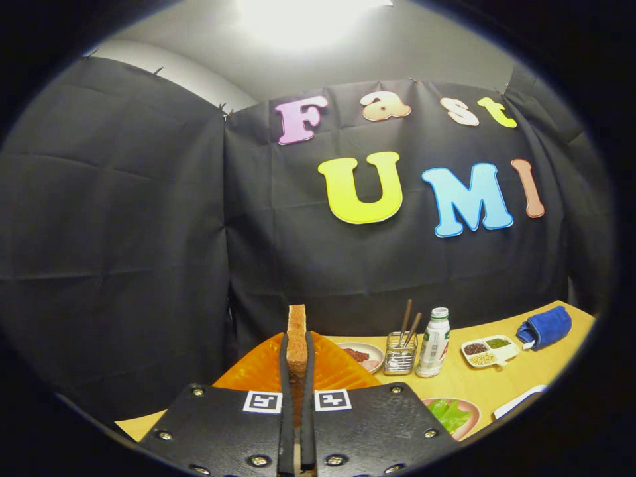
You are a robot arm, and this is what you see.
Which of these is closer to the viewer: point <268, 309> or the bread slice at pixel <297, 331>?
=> bread slice at pixel <297, 331>
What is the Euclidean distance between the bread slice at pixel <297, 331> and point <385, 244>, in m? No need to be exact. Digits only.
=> 0.65
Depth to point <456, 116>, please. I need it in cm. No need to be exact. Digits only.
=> 66
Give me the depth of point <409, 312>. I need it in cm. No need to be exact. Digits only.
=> 49
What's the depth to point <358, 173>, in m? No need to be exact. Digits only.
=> 0.80
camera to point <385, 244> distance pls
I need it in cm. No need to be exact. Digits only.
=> 74
